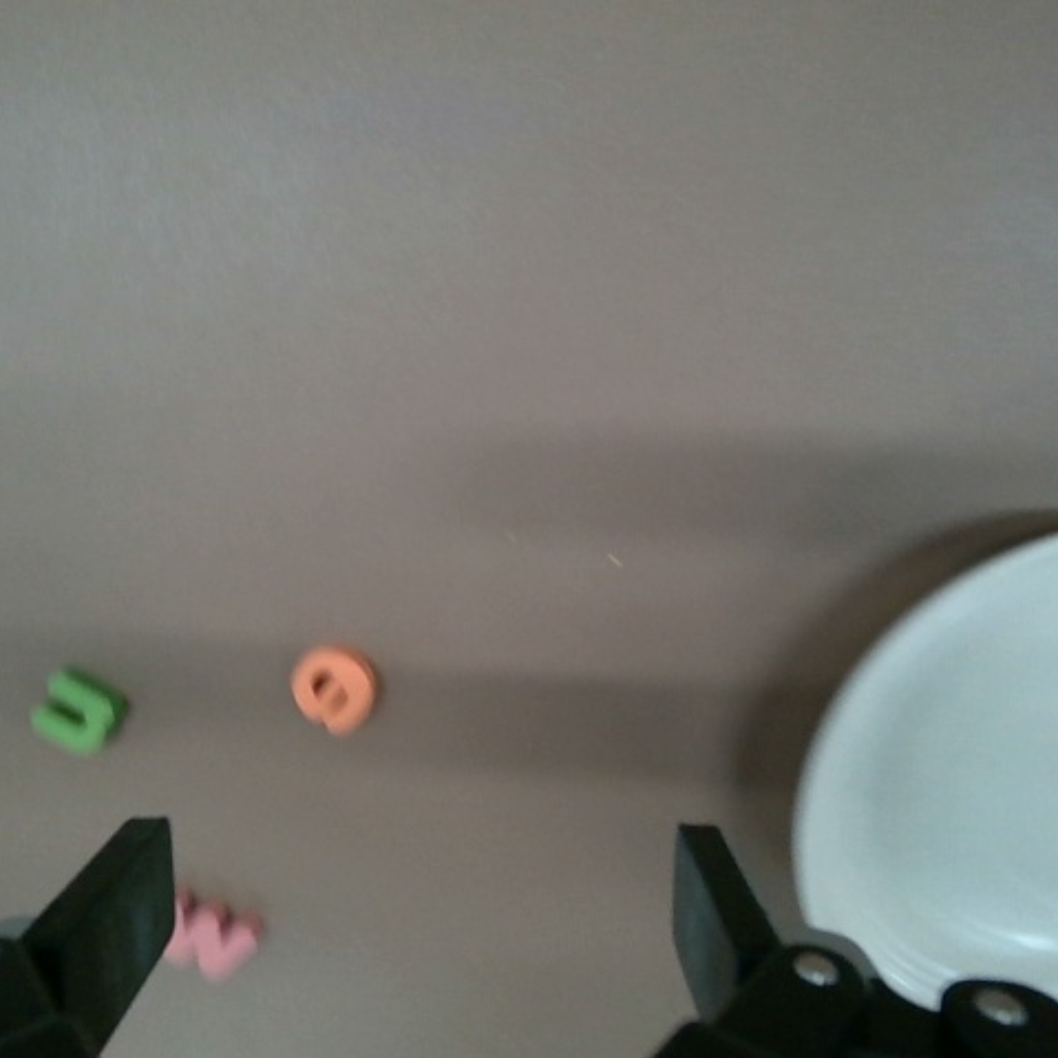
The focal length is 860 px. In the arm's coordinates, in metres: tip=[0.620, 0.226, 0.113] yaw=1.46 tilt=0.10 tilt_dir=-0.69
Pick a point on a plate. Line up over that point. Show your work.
Plate: at (995, 796)
Spot straight below the gripper: (469, 644)
Gap right in the image ≈ 0.173 m
Gap up in the image ≈ -0.049 m
Image right, in the arm's axes = (cos(yaw), sin(yaw)) = (cos(1.46), sin(1.46)) = (0.111, 0.994)
Image up, in the arm's axes = (-sin(yaw), cos(yaw)) = (-0.994, 0.111)
Move = gap right × image right + gap up × image up = 0.173 × (0.111, 0.994) + (-0.049) × (-0.994, 0.111) = (0.068, 0.167) m
New position = tip + move = (0.620, 0.226) + (0.068, 0.167) = (0.688, 0.393) m
Distance to move = √(0.068² + 0.167²) = 0.180 m
Lined up to begin with (within 0.02 m)? 0.180 ≥ 0.02, so no
